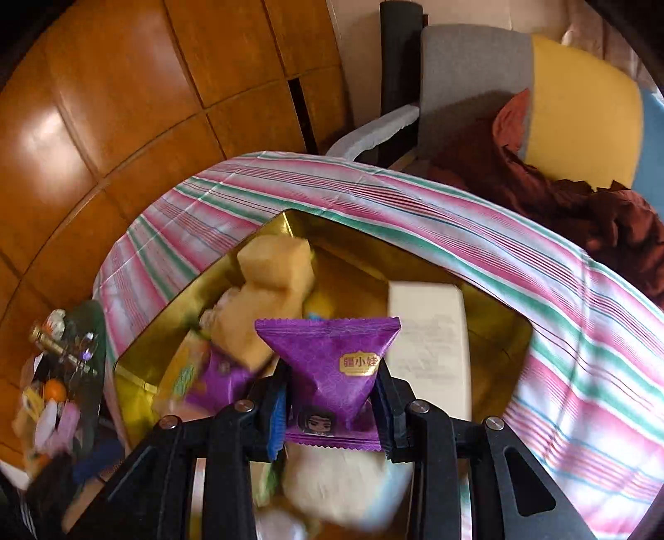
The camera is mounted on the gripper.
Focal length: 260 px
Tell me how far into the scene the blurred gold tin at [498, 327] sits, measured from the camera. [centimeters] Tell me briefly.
The camera sees the blurred gold tin at [498, 327] at a depth of 16.0 cm.
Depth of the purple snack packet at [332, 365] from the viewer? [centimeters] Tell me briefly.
The purple snack packet at [332, 365] lies at roughly 9.3 cm from the camera.
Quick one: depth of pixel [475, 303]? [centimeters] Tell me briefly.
Relative to the camera, pixel [475, 303] sits at a depth of 16.7 cm.
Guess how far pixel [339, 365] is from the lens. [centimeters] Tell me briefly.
The range from the camera to pixel [339, 365] is 9.3 cm.
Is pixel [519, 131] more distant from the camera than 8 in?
yes
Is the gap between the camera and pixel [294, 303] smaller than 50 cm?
yes
